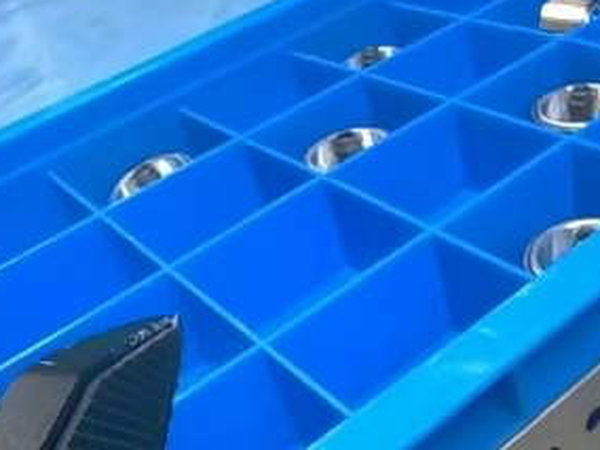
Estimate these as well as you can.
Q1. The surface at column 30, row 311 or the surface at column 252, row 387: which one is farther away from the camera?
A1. surface at column 30, row 311

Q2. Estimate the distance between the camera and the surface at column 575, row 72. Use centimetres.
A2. 32

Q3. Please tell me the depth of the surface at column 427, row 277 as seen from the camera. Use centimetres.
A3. 24

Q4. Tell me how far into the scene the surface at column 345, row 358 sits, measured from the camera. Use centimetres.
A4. 23

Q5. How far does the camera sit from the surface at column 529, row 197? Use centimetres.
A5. 26

